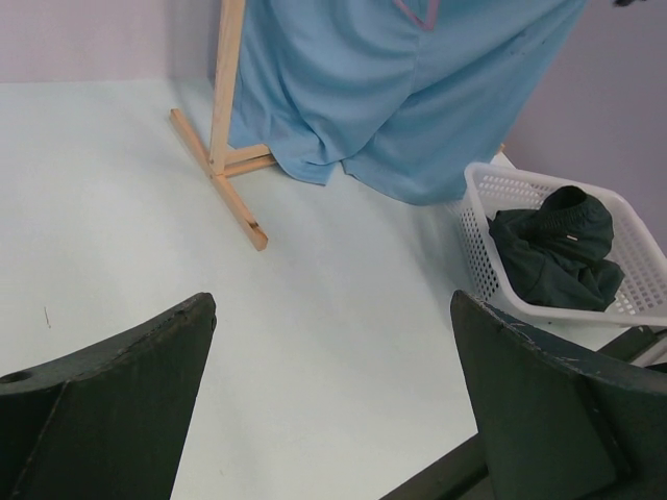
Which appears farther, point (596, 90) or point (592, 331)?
point (596, 90)

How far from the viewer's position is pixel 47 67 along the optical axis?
1.934 ft

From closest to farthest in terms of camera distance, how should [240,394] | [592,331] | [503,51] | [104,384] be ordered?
[104,384] < [240,394] < [503,51] < [592,331]

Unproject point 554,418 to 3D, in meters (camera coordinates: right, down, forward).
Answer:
(0.043, 0.032, 0.079)

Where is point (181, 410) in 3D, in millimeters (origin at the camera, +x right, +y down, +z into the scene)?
(-45, 46, 118)

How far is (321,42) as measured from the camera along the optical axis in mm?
569

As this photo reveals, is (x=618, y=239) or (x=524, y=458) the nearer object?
(x=524, y=458)

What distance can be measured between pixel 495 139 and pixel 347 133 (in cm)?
22.4

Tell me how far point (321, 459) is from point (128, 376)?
400 millimetres

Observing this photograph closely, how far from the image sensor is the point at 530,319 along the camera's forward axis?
0.562m

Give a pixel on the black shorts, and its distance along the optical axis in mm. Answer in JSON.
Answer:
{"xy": [558, 245], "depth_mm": 658}

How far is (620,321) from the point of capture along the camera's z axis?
0.560m

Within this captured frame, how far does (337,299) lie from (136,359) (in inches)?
18.30

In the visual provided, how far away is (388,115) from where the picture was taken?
0.607m

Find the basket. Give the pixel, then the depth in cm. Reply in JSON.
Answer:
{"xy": [490, 188], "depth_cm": 68.0}

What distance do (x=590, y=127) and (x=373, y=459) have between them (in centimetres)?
73.2

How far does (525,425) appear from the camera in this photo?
0.092 meters

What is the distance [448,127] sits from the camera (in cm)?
59.8

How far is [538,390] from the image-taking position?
8.5cm
